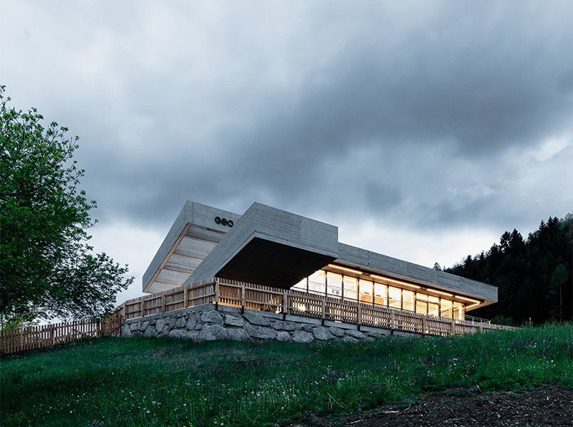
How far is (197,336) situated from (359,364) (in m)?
9.85

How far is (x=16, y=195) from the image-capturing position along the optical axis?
601 inches

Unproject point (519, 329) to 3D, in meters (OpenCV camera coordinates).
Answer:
(7.57, 3.79, 16.86)

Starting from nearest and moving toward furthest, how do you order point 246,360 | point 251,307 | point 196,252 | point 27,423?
1. point 27,423
2. point 246,360
3. point 251,307
4. point 196,252

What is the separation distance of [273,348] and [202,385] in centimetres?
786

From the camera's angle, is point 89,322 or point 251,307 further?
point 89,322

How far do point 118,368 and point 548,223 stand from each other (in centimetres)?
7499

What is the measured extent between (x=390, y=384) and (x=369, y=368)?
215cm

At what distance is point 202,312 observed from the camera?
20.8 metres

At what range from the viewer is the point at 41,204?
15586 mm

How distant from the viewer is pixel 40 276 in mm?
14305

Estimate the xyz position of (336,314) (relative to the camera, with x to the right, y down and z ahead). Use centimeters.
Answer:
(230, 461, 2372)

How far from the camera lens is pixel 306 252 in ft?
75.7

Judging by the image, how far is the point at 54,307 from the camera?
17.1 meters

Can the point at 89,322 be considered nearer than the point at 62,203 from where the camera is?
No

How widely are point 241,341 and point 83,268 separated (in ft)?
21.9

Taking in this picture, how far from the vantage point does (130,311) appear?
2600 cm

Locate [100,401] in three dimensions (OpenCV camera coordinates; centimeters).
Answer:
(-383, 386, 1066)

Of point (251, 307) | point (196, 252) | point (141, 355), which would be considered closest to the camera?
point (141, 355)

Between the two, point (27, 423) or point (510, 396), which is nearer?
point (510, 396)

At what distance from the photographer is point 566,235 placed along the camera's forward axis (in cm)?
7288

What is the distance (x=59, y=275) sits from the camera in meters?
15.8

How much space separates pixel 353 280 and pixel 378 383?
22.3 m
